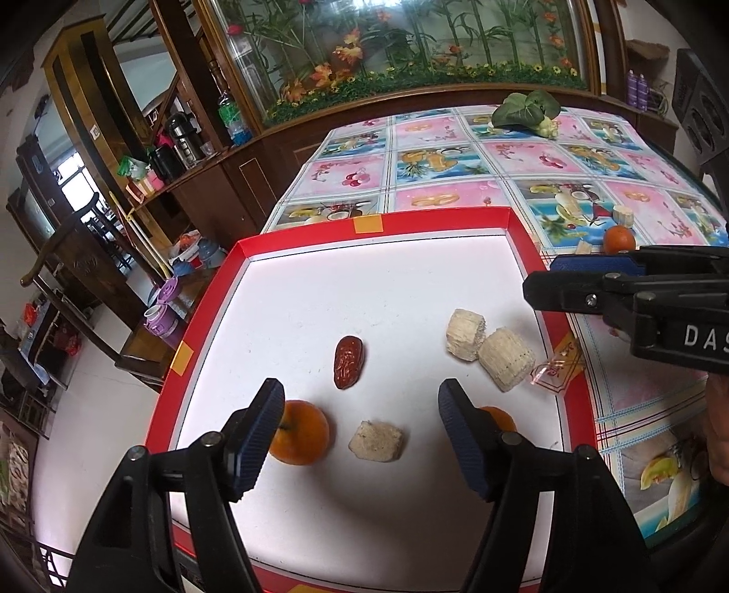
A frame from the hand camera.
Q: In pixel coordinates where y counts downward from the top row, which of the red date or the brown round fruit at <300, 441> has the smaller y value?
A: The red date.
Q: If you crop this photo a little at a time from the bottom edge, which of the red date or the brown round fruit at <300, 441> gets cut off first?
A: The brown round fruit.
